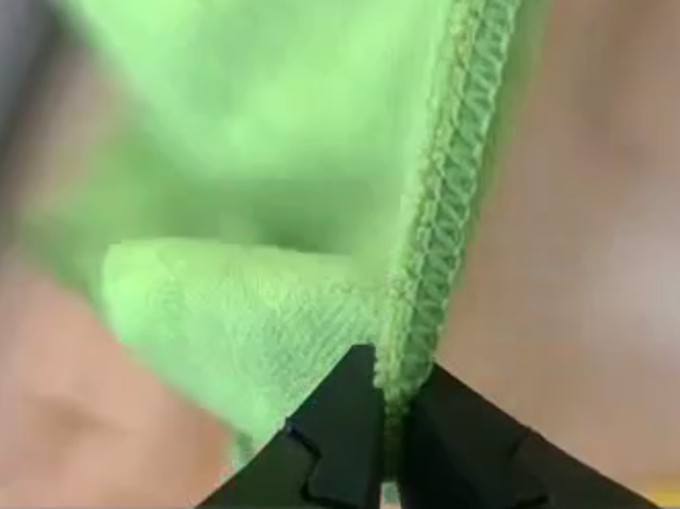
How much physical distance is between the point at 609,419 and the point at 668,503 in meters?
0.035

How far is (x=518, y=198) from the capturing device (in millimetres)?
267

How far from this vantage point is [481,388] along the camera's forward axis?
0.866 ft

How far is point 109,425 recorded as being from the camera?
0.974ft

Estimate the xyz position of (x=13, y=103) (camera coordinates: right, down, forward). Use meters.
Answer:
(-0.159, -0.073, 0.319)

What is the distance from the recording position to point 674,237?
9.97 inches

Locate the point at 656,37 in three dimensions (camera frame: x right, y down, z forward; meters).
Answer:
(0.123, -0.084, 0.260)

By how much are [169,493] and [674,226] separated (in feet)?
0.769

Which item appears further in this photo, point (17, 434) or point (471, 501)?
point (17, 434)

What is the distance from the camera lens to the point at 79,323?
30.4cm

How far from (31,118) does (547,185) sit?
24.0cm

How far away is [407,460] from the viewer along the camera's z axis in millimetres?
89

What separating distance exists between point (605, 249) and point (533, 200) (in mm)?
33

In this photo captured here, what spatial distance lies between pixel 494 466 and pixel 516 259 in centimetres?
20.7

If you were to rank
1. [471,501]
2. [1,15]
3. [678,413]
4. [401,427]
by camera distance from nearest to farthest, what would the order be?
[471,501] < [401,427] < [678,413] < [1,15]

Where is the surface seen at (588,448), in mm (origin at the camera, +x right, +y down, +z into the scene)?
(94, 74, 253)

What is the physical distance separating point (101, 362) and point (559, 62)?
23.6 centimetres

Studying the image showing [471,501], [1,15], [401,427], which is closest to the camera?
[471,501]

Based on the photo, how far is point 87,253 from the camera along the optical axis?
1.001 feet

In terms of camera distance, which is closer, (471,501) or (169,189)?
(471,501)

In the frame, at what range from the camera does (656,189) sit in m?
0.256

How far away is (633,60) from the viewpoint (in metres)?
0.262

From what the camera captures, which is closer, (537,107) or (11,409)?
(537,107)
